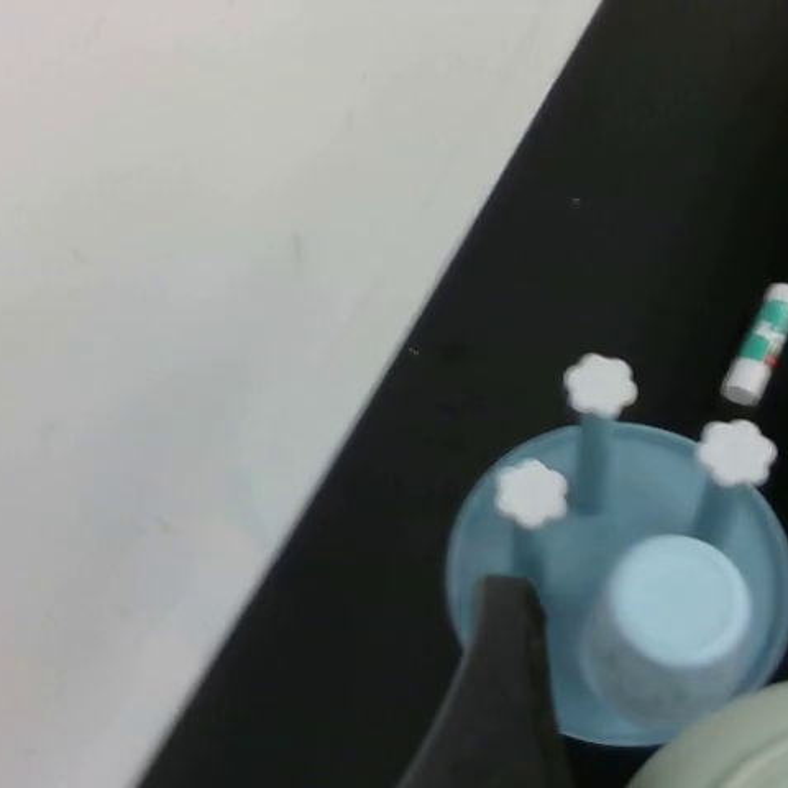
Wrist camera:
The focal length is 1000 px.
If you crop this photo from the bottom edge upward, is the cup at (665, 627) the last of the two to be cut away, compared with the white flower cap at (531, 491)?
No
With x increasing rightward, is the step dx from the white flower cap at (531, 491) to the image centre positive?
No
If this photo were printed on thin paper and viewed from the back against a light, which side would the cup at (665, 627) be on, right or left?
Left
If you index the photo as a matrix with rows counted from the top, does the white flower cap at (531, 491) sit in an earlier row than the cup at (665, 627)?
Yes
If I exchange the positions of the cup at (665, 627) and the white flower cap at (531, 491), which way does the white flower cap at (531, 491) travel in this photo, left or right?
Right
